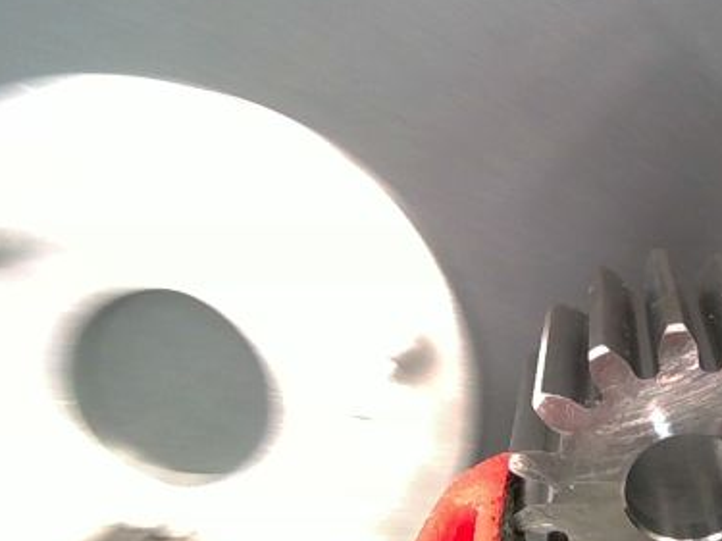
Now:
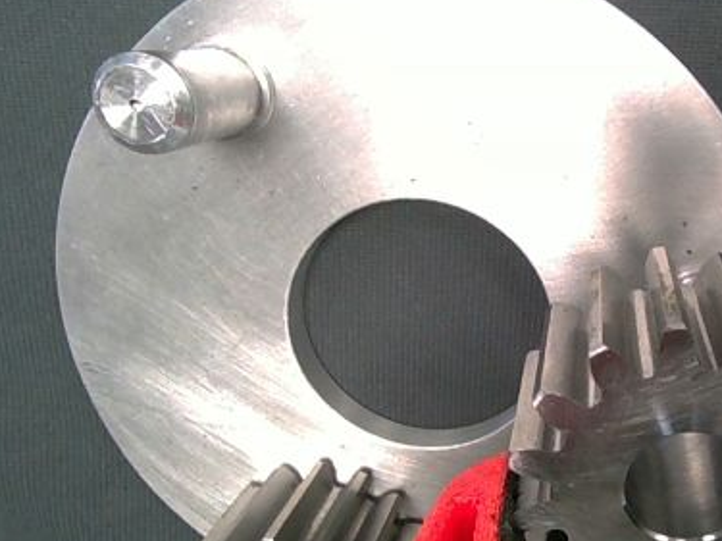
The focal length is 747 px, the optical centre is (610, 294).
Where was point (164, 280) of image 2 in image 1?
out of view
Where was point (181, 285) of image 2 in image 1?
out of view
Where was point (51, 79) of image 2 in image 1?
out of view
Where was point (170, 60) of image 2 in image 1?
out of view
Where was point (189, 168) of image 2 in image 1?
out of view
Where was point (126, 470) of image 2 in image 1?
out of view
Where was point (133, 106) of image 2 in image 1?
out of view
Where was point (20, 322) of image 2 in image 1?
out of view
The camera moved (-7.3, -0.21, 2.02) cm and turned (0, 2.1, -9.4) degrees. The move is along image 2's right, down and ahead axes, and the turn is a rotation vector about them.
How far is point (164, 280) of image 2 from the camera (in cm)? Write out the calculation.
Match in image 1: out of view, so can't triangulate
Estimated depth ≈ 14.0 cm
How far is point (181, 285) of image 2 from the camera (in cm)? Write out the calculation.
Match in image 1: out of view, so can't triangulate
Estimated depth ≈ 14.0 cm
